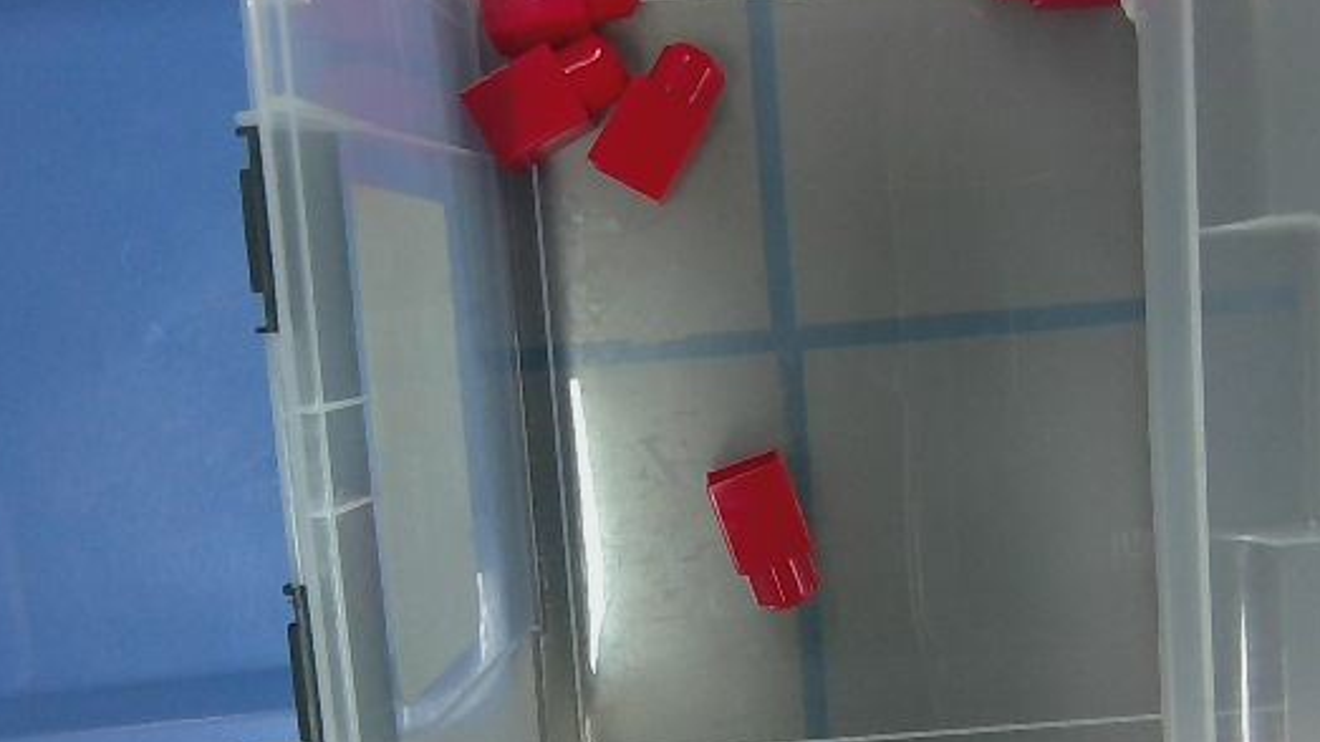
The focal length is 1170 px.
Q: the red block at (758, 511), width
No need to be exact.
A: 30 mm
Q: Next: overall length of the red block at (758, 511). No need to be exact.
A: 58 mm
